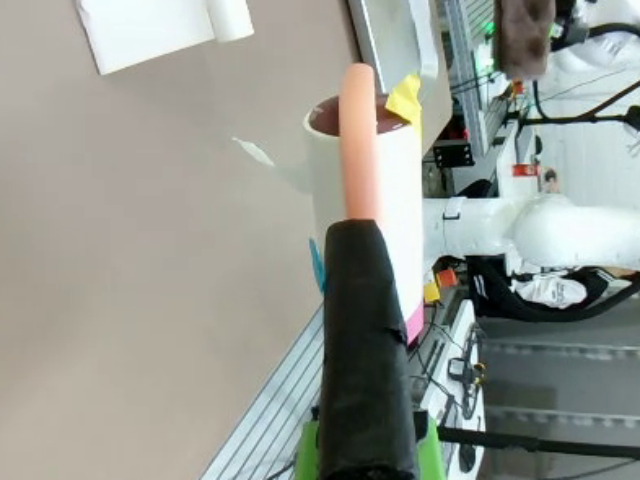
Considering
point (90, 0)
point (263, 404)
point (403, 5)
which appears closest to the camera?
point (90, 0)

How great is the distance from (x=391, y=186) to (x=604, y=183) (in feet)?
12.808

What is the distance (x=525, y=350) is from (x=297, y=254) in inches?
142.66

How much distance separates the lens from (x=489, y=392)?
11.995 ft

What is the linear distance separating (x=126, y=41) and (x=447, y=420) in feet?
3.758

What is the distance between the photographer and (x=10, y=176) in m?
0.328

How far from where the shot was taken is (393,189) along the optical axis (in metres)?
0.199

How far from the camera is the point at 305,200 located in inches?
25.53

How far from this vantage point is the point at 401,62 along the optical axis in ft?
2.968

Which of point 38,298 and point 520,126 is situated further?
point 520,126

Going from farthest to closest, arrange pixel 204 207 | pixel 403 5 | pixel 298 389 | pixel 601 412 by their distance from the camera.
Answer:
pixel 601 412 → pixel 403 5 → pixel 298 389 → pixel 204 207

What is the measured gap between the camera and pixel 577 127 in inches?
138.51

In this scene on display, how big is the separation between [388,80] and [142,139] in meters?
0.508

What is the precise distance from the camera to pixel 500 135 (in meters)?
2.283

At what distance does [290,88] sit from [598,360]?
143.16 inches

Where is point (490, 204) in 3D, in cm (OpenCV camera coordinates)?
(31.8, -6.8, 107.0)

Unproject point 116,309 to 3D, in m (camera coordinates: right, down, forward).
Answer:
(-0.147, 0.050, 0.408)

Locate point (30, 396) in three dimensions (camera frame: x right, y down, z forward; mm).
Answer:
(-185, 98, 338)

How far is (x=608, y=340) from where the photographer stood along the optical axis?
3707 mm

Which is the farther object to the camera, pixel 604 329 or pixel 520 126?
pixel 604 329

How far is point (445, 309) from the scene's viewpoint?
4.462 ft

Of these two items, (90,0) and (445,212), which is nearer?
(90,0)

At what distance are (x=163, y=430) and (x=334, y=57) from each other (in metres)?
0.479
